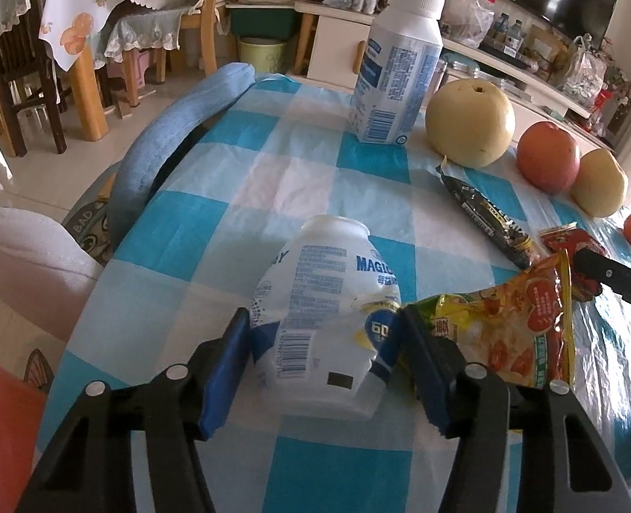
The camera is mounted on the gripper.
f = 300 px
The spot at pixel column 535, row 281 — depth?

11.1 centimeters

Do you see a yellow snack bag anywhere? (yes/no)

yes

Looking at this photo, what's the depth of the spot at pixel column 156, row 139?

18.3 centimeters

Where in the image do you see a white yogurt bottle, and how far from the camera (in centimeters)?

column 326, row 309, 10.5 centimeters

